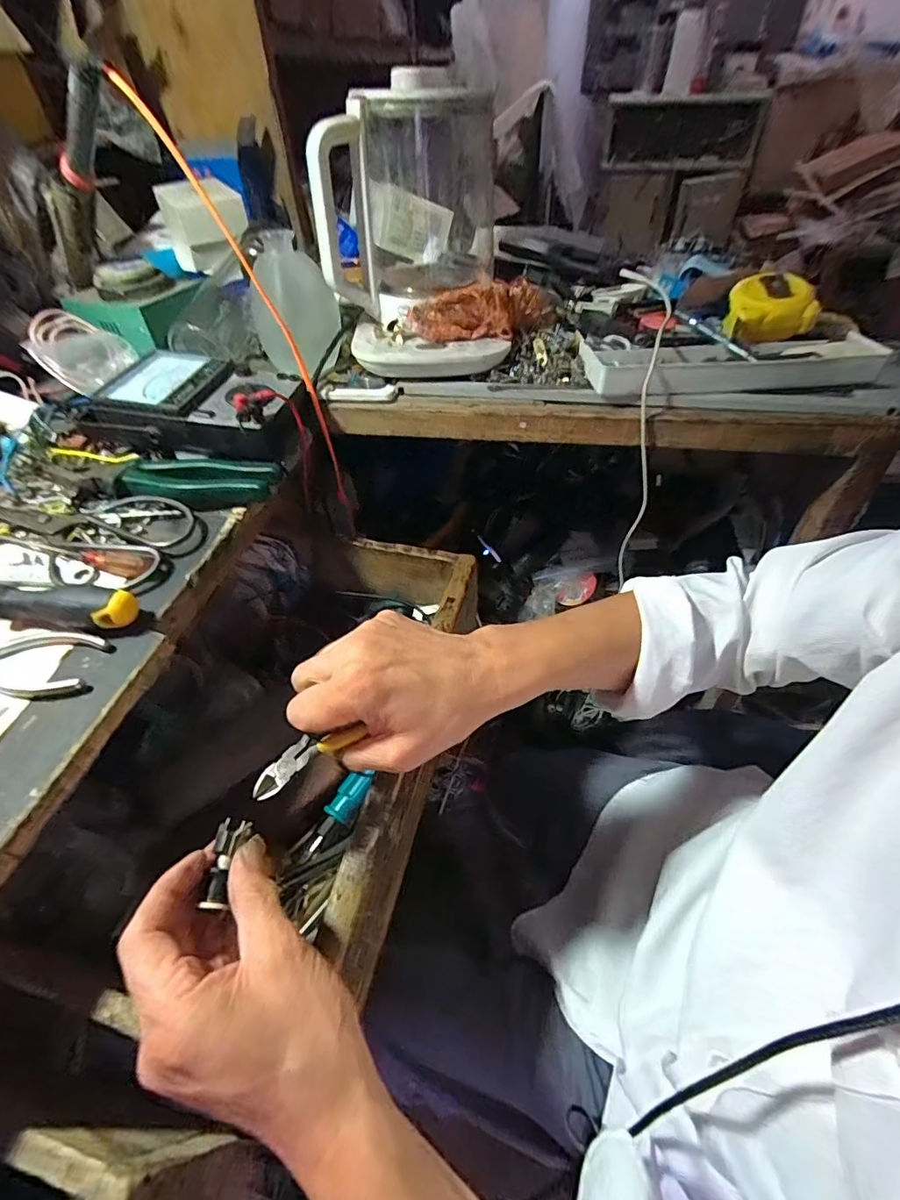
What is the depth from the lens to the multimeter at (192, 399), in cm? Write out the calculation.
Edge pixels: (88, 400), (297, 428)
Physical size across the view: about 20.3 cm
Apparent size = sqrt((297 - 88)^2 + (428 - 400)^2) = 211 px
Focal length: about 500 px
Depth = focal length * physical size / apparent size = 500 * 20.3 / 211 = 48.1 cm
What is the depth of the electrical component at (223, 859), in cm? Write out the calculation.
Edge pixels: (239, 819), (208, 912)
Physical size across the view: about 5.4 cm
Apparent size = sqrt((239 - 208)^2 + (912 - 819)^2) = 98 px
Depth = focal length * physical size / apparent size = 500 * 5.4 / 98 = 27.6 cm
